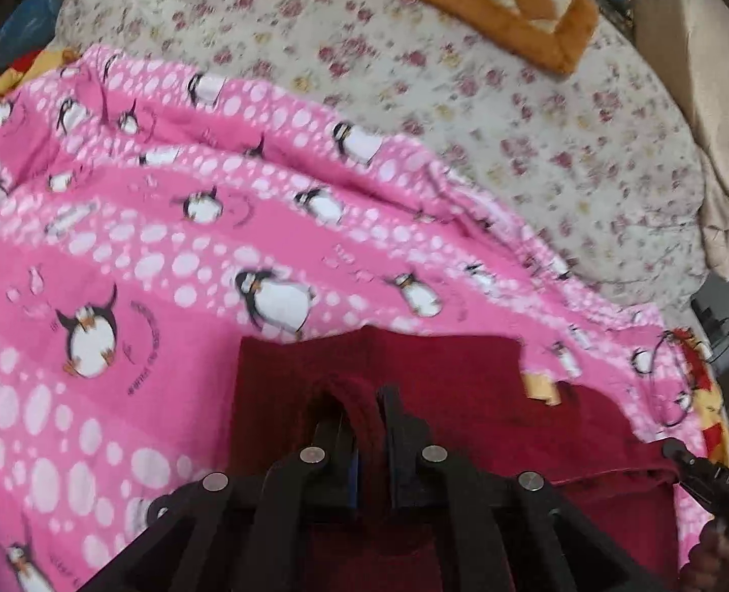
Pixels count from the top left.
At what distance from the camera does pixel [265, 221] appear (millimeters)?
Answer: approximately 232 millimeters
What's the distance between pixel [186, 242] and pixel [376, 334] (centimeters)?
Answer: approximately 14.0 centimeters
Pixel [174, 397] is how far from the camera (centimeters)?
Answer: approximately 11.6 centimeters
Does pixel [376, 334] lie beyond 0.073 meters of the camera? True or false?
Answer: true
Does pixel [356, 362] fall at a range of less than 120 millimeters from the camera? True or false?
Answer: false
